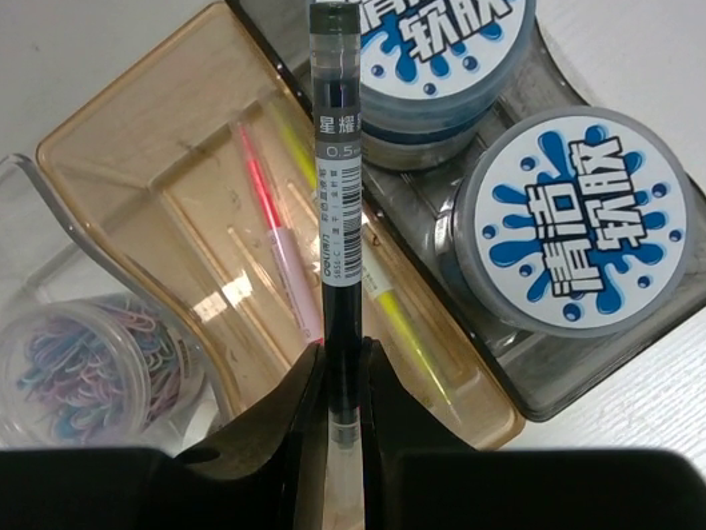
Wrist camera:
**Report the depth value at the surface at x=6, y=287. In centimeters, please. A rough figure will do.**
Around 24 centimeters.

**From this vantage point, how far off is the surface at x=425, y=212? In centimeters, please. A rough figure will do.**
About 21 centimeters from the camera.

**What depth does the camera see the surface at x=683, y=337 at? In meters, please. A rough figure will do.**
Roughly 0.21 meters from the viewpoint.

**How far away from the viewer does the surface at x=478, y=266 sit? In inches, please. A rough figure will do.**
I'd say 6 inches.

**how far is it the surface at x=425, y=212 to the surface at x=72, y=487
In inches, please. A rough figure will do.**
Approximately 8 inches.

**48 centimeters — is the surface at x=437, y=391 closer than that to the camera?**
Yes

